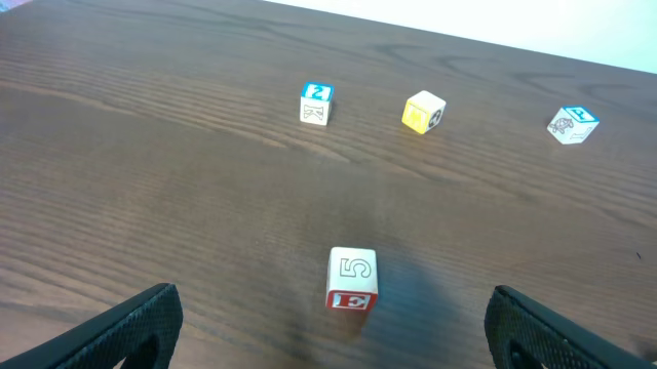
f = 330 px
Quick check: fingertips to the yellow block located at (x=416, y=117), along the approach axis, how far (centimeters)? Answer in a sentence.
Along the gripper's pointing direction, the yellow block located at (x=416, y=117) lies ahead of the fingertips by 27.5 centimeters.
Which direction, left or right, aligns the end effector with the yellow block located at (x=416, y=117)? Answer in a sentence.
To grasp the yellow block located at (x=416, y=117), the jaws have to slide right.
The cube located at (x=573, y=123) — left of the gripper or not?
nope
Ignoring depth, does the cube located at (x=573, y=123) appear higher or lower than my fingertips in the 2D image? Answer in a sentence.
In the 2D image, the cube located at (x=573, y=123) appears higher than the fingertips.
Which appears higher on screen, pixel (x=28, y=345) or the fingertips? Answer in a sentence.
In the camera image, the fingertips appear higher than pixel (x=28, y=345).
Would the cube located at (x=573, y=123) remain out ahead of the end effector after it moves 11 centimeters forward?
yep
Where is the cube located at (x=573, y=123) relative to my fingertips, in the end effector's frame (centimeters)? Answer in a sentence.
Using the gripper's own axes, the move from the fingertips to the cube located at (x=573, y=123) is 26.0 centimeters right, 2.4 centimeters down and 27.6 centimeters forward.
